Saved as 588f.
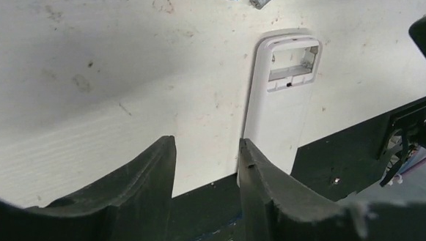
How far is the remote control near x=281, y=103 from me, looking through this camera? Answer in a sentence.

The remote control near x=281, y=103 has a depth from the camera of 23.3 cm.

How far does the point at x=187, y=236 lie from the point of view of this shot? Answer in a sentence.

Along the camera's viewing axis, the point at x=187, y=236 is 28.0 cm out.

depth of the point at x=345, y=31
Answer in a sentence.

In camera coordinates, the point at x=345, y=31 has a depth of 26.0 cm.

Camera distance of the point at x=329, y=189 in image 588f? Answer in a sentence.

The point at x=329, y=189 in image 588f is at a depth of 39.3 cm.

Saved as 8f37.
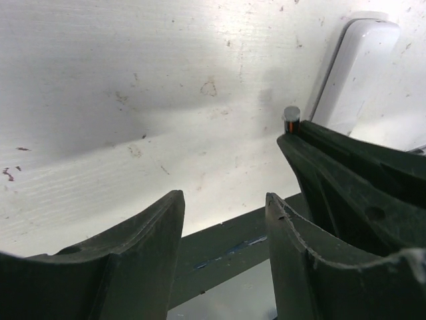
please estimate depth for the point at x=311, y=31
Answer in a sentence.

In this image, the depth of the point at x=311, y=31 is roughly 19.3 cm.

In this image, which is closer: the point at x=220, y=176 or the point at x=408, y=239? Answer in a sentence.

Looking at the point at x=220, y=176 and the point at x=408, y=239, the camera sits closer to the point at x=408, y=239.

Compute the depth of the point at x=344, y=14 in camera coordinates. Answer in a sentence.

Along the camera's viewing axis, the point at x=344, y=14 is 19.9 cm out.

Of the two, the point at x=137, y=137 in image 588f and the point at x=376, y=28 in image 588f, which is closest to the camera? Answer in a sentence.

Looking at the point at x=137, y=137 in image 588f and the point at x=376, y=28 in image 588f, what sits nearer the lens is the point at x=137, y=137 in image 588f.

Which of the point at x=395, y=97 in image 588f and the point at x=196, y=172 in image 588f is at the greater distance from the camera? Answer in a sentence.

Checking the point at x=395, y=97 in image 588f against the point at x=196, y=172 in image 588f, the farther from the camera turns out to be the point at x=395, y=97 in image 588f.

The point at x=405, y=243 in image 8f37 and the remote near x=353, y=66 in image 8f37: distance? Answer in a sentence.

Measured point to point, the point at x=405, y=243 in image 8f37 and the remote near x=353, y=66 in image 8f37 are 14.9 cm apart.

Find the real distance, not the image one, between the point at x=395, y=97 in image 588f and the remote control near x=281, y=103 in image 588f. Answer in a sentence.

The actual distance between the point at x=395, y=97 in image 588f and the remote control near x=281, y=103 in image 588f is close to 22.1 cm.

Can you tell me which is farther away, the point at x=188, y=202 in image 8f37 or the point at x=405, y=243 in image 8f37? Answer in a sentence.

Of the point at x=188, y=202 in image 8f37 and the point at x=405, y=243 in image 8f37, the camera is farther from the point at x=188, y=202 in image 8f37.

